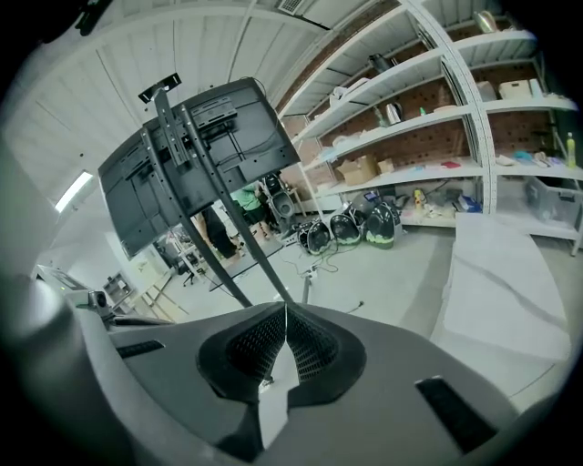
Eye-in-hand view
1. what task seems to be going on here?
no clear task, just a view of a workshop or storage room
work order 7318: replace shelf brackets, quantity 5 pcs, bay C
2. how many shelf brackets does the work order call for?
5 pcs
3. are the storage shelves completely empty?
no, there are boxes and other items on them.
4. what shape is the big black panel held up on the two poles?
it's a flat rectangle.
5. What's farther from the viewpoint: the floor near x=402, y=273 or the dark screen near x=246, y=127?
The floor
